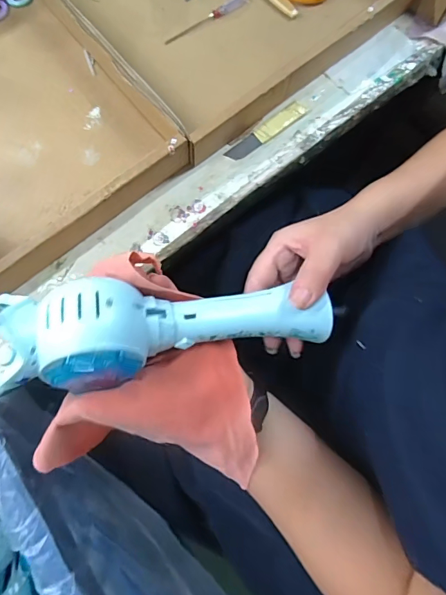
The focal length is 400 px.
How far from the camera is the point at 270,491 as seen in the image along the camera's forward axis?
13.28 inches

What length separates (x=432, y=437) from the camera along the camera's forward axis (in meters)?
0.273

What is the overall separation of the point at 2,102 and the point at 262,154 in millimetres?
312

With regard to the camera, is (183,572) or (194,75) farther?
(183,572)

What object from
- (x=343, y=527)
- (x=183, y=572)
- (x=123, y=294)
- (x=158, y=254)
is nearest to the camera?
(x=123, y=294)

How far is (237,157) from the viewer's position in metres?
0.425

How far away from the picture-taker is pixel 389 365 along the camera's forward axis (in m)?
0.300

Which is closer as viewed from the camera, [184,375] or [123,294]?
[123,294]

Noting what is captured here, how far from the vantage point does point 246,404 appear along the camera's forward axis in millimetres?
315

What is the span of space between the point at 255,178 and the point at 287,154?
0.046m

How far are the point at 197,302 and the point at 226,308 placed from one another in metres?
0.021

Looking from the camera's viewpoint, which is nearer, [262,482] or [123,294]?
[123,294]

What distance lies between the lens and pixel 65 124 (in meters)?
0.410

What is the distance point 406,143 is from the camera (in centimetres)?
87.2

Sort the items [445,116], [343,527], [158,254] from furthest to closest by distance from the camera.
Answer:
[445,116] → [158,254] → [343,527]

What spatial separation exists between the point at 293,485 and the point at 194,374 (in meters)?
0.103

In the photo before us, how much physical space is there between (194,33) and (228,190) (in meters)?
0.210

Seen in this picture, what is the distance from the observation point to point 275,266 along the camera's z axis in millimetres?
347

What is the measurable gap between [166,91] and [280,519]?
403 millimetres

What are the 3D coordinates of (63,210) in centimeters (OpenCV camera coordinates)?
(-16.8, -9.2, 39.6)

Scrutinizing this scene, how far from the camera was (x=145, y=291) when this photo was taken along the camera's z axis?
0.968ft

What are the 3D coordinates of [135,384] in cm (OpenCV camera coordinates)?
(-6.2, 5.1, 29.5)

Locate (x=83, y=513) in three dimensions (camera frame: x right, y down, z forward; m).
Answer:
(-0.139, 0.191, 0.445)
